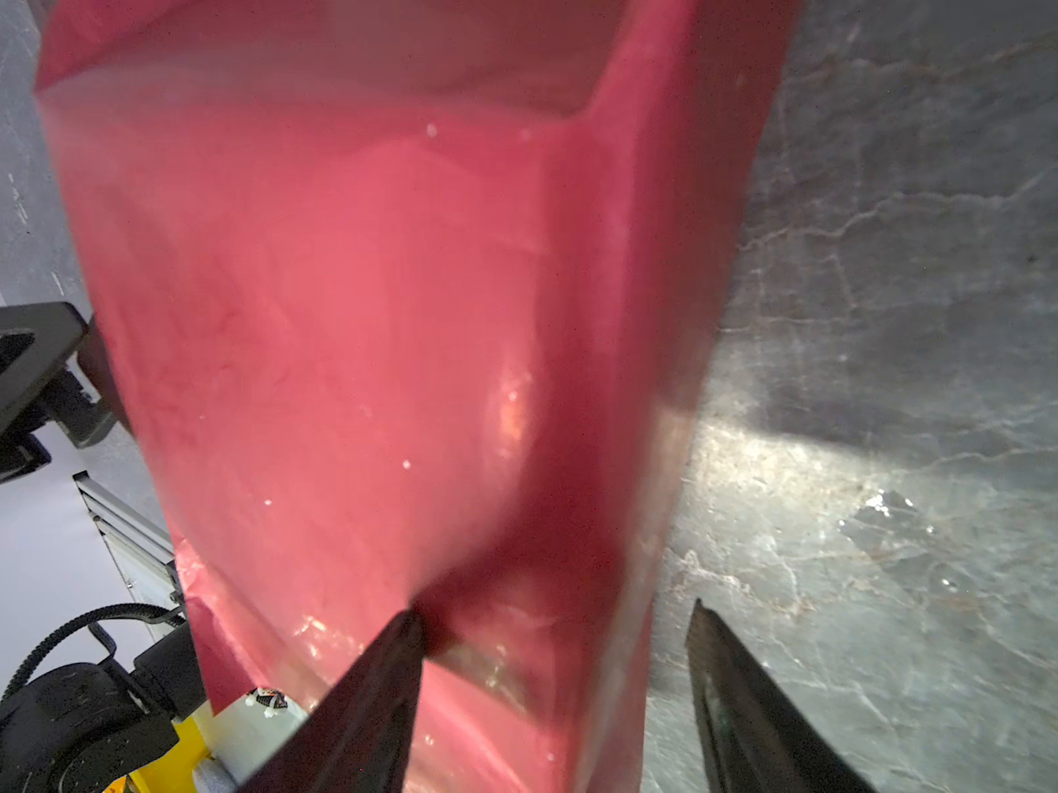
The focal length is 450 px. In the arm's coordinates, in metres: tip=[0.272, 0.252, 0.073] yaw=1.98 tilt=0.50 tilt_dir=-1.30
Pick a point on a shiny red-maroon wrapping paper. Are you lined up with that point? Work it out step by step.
Shiny red-maroon wrapping paper: pixel (405, 210)
Where the gripper would land: (641, 475)
Error right in the picture ≈ -0.010 m
Error up in the picture ≈ 0.080 m
Picture right, in the arm's axes = (cos(yaw), sin(yaw)) = (cos(1.98), sin(1.98)) = (-0.398, 0.917)
Picture up, in the arm's axes = (-sin(yaw), cos(yaw)) = (-0.917, -0.398)
Move = error right × picture right + error up × picture up = -0.010 × (-0.398, 0.917) + 0.080 × (-0.917, -0.398) = (-0.069, -0.041) m
Goal = tip + move = (0.272, 0.252) + (-0.069, -0.041) = (0.203, 0.211) m
Distance to move = √((-0.069)² + (-0.041)²) = 0.080 m
Lined up (within 0.02 m)? 0.080 ≥ 0.02, so no
